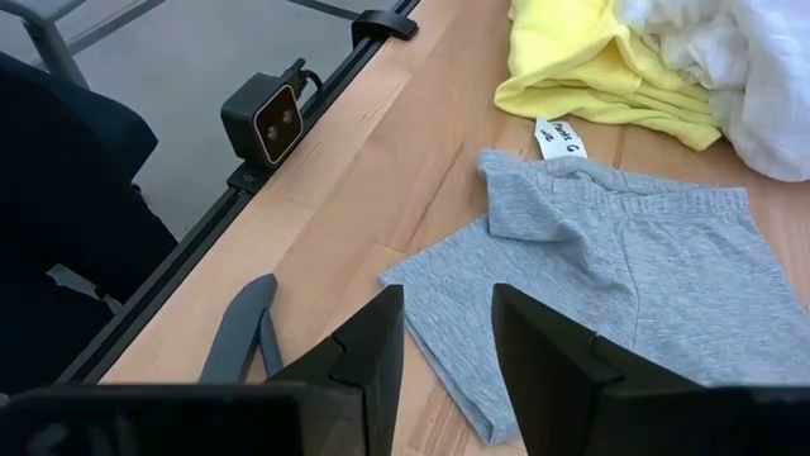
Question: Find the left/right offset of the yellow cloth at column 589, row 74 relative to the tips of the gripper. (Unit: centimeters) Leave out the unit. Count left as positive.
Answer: -13.4

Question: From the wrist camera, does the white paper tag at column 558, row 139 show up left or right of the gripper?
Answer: right

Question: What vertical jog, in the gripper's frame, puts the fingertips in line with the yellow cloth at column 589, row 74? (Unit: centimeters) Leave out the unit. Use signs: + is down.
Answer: -5.9

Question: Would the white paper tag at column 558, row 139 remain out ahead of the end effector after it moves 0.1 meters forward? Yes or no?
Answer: Yes.

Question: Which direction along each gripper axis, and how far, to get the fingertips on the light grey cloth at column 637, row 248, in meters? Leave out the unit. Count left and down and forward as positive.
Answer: -0.145, 0.052, 0.158

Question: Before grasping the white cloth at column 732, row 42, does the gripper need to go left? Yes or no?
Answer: No.

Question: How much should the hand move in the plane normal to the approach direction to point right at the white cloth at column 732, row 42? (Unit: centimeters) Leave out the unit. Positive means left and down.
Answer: -22.2, -8.0

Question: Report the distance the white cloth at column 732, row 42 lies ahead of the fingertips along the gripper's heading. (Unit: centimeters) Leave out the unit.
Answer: 22.3

